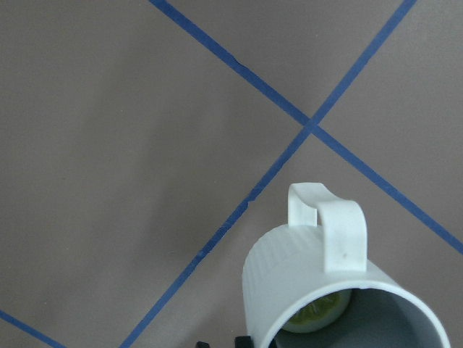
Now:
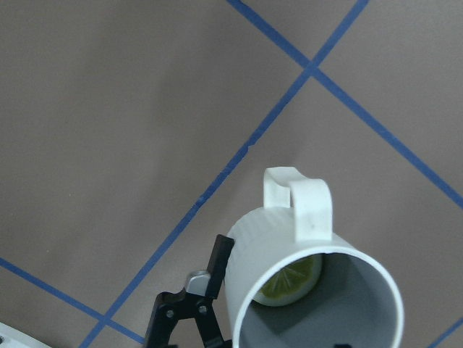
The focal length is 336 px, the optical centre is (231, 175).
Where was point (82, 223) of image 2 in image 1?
[81, 277]
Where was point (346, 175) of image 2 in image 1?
hidden
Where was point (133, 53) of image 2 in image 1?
[133, 113]
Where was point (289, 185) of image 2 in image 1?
moved
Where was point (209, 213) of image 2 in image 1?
[209, 268]
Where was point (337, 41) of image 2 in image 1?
[337, 99]
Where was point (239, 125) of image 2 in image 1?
[238, 181]
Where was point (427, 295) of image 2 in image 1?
out of view
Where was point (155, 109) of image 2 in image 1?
[154, 166]
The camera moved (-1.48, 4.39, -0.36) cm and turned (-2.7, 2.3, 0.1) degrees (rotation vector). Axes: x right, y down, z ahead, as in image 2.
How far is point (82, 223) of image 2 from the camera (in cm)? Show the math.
Same point in image 1: (81, 277)
Lens distortion: small
Without the rotation = (81, 277) rotated by (2.7, -2.3, -0.1) degrees = (67, 262)
Parallax in y = 262 − 223 = 39 px
Pixels from centre = 262 − 175 = 87 px
Depth = (focal length × move down − pixels from centre × move ahead) ÷ parallax = (336 × 4.39 − 87 × (-0.36)) ÷ 39 = (1475.04 − (-31.32)) ÷ 39 = 1506.36 ÷ 39 = 38.6 cm
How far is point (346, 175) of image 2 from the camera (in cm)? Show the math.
Same point in image 1: hidden, so can't triangulate
Depth by eye ≈ 38.6 cm
